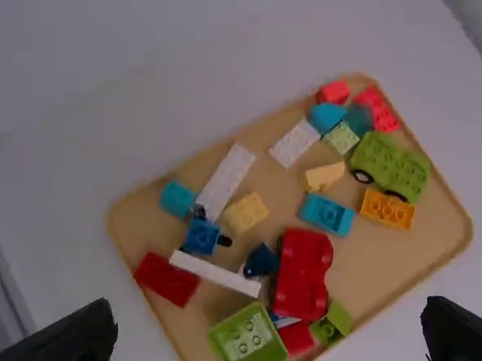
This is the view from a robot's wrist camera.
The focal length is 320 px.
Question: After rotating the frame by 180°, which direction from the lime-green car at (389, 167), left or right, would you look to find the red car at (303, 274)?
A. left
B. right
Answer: B. right

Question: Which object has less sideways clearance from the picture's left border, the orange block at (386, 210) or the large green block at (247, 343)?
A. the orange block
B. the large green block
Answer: B. the large green block

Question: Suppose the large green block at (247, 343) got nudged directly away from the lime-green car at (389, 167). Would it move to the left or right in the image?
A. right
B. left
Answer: B. left

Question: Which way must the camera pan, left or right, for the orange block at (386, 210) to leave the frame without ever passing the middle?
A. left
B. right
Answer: A. left

